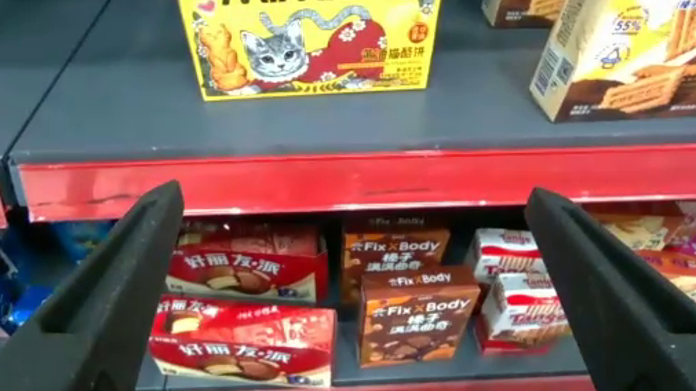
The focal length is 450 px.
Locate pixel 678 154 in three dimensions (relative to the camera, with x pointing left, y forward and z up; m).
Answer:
(-0.255, 0.359, 0.031)

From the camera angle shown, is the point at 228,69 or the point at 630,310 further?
the point at 228,69

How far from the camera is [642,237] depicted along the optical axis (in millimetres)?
650

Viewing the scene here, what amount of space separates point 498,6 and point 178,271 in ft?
1.719

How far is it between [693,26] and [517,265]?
17.06 inches

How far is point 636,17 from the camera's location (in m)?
0.302

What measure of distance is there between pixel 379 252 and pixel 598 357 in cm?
55.5

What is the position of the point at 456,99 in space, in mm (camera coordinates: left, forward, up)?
(-90, 383, 80)

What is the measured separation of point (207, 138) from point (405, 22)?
0.170 metres

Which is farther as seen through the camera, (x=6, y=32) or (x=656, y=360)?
(x=6, y=32)

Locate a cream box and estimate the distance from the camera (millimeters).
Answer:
(638, 40), 315 millimeters

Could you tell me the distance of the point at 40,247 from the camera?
72.2 centimetres

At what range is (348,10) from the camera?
1.067 ft

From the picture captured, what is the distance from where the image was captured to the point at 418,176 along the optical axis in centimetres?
34.2

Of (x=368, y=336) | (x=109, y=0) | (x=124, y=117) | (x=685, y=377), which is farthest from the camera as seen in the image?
(x=368, y=336)

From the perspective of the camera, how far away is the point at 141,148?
1.014 feet

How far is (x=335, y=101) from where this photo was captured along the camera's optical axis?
36.7cm

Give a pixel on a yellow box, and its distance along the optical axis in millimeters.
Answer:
(306,26), 327 millimeters

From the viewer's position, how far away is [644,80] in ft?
1.119
